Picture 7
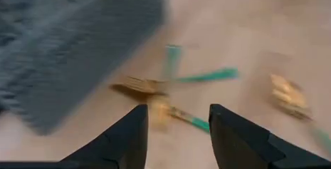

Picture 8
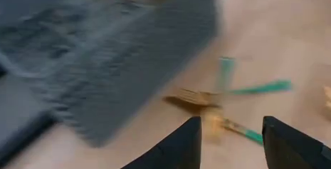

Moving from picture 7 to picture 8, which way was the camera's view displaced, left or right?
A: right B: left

B

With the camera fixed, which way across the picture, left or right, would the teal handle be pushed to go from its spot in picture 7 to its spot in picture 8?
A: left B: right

B

